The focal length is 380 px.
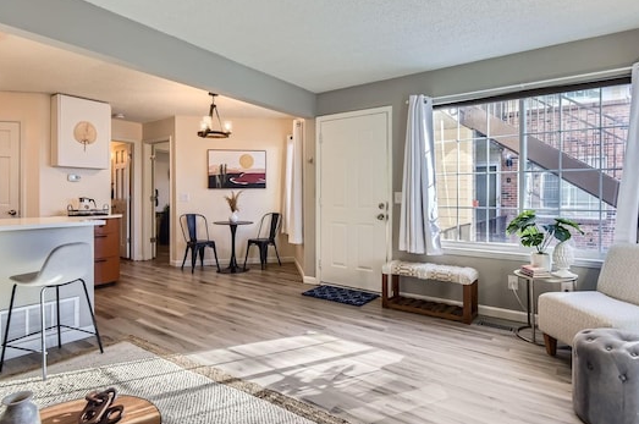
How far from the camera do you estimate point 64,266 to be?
273 cm

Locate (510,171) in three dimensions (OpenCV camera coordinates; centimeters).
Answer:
(192, -41, 379)

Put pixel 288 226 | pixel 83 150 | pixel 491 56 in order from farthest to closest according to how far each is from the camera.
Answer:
pixel 288 226 > pixel 83 150 > pixel 491 56

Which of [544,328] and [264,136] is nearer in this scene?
[544,328]

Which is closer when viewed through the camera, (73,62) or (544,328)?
(544,328)

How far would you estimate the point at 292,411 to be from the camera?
222cm

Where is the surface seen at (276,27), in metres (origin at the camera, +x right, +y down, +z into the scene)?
(-0.35, -1.51, 3.02)

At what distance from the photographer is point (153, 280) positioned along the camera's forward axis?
18.1 ft

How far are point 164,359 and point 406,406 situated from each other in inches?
70.1

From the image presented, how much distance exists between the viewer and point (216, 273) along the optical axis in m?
6.02

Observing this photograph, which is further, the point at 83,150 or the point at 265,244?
the point at 265,244

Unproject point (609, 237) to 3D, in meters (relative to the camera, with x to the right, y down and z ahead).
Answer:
(2.56, 0.22, 3.34)

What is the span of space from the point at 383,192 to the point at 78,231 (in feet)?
10.3

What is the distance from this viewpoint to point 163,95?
5.13 m

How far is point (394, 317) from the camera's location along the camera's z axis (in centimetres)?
386

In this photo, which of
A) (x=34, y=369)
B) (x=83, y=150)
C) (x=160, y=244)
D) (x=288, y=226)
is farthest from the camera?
(x=160, y=244)

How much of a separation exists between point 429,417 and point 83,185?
5.50m

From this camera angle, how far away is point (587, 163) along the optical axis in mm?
3404

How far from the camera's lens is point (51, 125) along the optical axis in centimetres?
516

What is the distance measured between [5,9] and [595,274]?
15.6 feet

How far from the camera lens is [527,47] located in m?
3.41

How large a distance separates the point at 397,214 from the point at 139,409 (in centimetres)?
339

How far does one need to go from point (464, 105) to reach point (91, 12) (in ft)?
11.5
